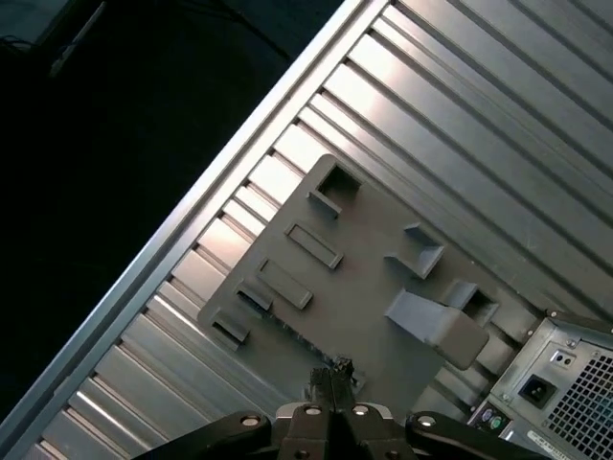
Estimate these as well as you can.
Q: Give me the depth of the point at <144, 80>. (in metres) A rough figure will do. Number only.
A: 1.20
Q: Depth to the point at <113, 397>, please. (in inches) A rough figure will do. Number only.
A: 14
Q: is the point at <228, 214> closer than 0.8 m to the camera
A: yes
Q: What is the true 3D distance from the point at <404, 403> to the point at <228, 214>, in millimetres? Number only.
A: 252
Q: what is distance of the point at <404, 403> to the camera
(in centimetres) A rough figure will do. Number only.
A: 37
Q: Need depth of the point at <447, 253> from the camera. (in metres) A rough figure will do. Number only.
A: 0.37
